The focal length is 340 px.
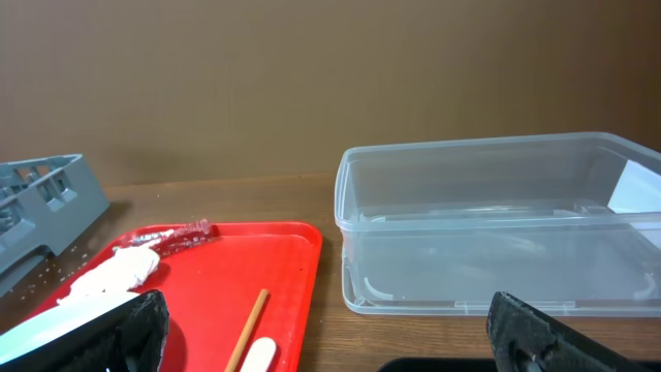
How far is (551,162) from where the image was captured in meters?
0.408

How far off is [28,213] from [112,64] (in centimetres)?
29.5

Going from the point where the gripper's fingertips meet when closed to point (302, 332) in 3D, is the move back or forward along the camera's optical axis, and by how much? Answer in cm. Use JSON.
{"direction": "forward", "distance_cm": 20.0}

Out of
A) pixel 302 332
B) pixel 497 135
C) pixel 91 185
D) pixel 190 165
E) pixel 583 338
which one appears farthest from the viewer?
pixel 190 165

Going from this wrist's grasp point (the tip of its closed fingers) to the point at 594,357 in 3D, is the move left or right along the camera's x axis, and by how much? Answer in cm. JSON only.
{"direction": "right", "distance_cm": 4.8}

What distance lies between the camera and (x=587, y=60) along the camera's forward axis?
1.619ft

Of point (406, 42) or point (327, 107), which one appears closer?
point (406, 42)

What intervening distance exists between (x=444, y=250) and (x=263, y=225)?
0.835 feet

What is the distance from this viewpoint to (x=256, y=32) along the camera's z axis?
0.530 meters

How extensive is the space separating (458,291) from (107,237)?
495 mm

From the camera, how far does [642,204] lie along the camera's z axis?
332mm

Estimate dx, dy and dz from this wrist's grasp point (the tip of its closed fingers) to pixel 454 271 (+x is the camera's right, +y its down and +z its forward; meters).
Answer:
(0.115, 0.043, 0.207)

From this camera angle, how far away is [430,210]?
18.02 inches

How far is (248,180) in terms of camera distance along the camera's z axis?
0.636 meters

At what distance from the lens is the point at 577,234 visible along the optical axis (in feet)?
0.858

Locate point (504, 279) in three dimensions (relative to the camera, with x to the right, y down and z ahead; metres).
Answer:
(0.160, 0.085, 0.300)

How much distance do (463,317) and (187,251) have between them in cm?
34.2

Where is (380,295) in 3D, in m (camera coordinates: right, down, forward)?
(0.052, 0.108, 0.328)

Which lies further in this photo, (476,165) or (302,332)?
(476,165)

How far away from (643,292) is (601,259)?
66 millimetres

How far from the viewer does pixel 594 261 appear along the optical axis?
28.0cm

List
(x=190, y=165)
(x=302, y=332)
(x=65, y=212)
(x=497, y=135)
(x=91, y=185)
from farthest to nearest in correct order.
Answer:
(x=190, y=165)
(x=497, y=135)
(x=91, y=185)
(x=65, y=212)
(x=302, y=332)

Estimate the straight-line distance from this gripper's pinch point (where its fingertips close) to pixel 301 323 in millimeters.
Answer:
228

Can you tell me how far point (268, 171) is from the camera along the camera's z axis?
644 millimetres

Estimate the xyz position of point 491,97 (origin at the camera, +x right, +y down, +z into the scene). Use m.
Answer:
(0.262, -0.140, 0.535)
